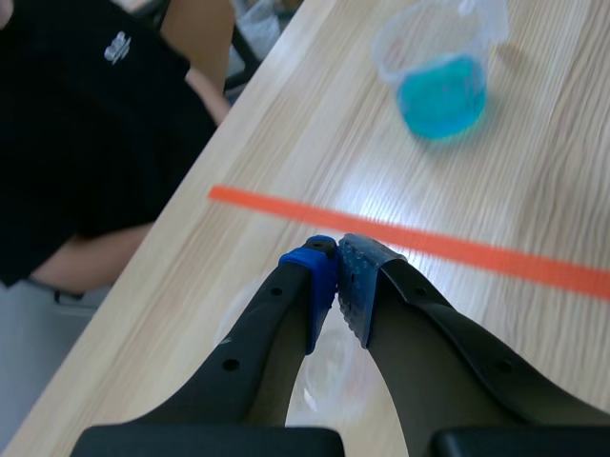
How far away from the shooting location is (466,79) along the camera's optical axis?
29.0 cm

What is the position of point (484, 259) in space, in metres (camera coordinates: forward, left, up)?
(0.275, -0.130, -0.017)

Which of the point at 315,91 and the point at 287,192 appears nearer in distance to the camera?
the point at 287,192

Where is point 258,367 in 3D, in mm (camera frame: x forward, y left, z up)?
(67, 9, -24)

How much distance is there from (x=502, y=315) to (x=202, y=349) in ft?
0.84

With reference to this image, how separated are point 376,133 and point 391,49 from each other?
8.2cm

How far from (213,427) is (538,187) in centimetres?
31.0

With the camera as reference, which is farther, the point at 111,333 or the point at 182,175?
the point at 182,175

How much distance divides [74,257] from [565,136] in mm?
635

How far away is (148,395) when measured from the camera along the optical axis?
0.35m

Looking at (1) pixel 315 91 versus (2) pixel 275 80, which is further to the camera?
(2) pixel 275 80

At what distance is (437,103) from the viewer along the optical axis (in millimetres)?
306

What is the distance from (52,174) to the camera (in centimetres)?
54.3

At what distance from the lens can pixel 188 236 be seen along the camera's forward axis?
1.442ft

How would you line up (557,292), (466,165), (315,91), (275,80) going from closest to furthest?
1. (557,292)
2. (466,165)
3. (315,91)
4. (275,80)

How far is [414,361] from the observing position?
8.6 cm

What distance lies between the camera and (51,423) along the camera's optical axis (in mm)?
387

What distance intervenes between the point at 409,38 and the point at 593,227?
22.1cm

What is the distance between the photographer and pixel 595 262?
0.24 meters

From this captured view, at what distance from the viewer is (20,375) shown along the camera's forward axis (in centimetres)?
64.1

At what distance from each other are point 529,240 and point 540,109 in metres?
0.13

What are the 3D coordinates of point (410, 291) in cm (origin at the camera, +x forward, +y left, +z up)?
(9.0, -2.5, -1.3)

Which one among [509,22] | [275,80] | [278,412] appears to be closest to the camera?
[278,412]
